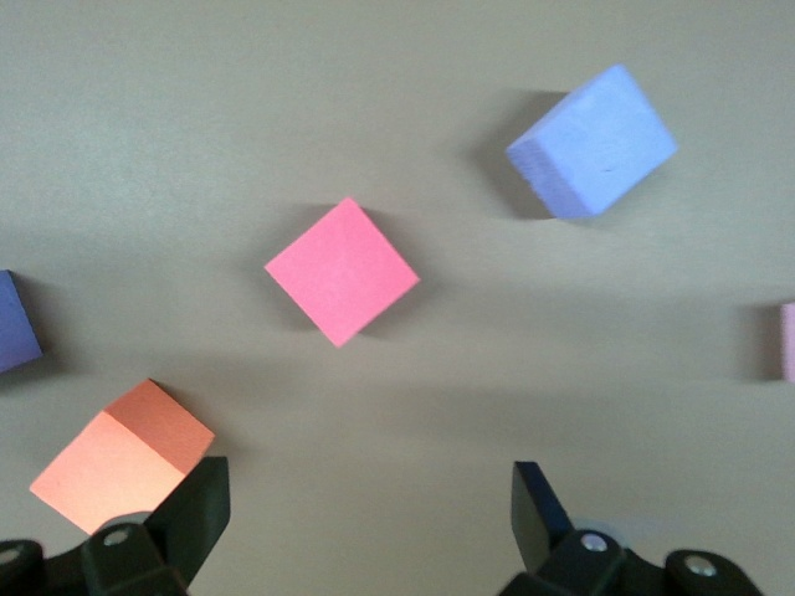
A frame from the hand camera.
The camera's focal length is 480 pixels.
the pink block at 340,272_width: 5.9 centimeters
real distance the light blue block at 603,139 to the orange block at 144,441: 30.5 centimeters
